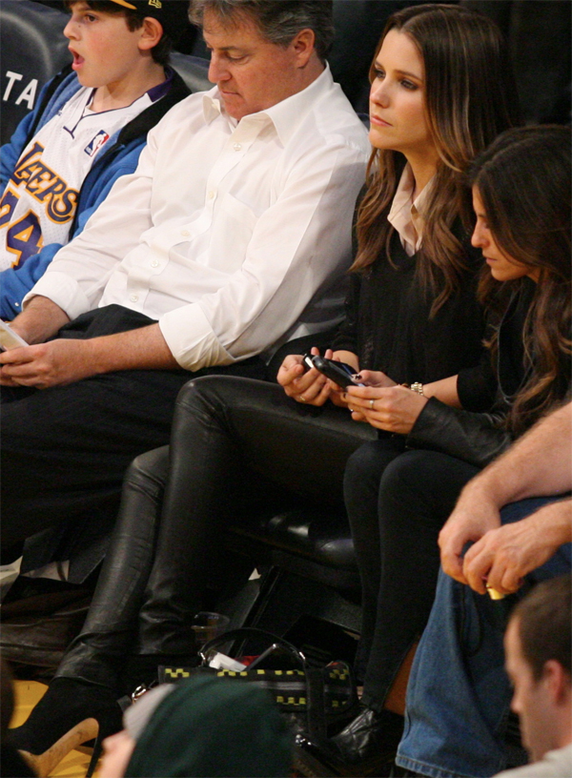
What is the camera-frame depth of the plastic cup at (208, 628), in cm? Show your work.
Edges: (195, 642), (229, 618)
Physical size parallel to the image plane ≈ 5.8 cm
Apparent size = √((229 - 195)² + (642 - 618)²) = 42 px
Focal length ≈ 7610 px
Distance from the camera = focal length × physical size / apparent size = 7610 × 5.8 / 42 = 1050.9 cm
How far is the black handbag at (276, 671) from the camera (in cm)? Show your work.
Edges: (161, 665), (336, 727)
Physical size parallel to the image plane ≈ 25.4 cm
Apparent size = √((336 - 161)² + (727 - 665)²) = 186 px
Distance from the camera = focal length × physical size / apparent size = 7610 × 25.4 / 186 = 1039.2 cm
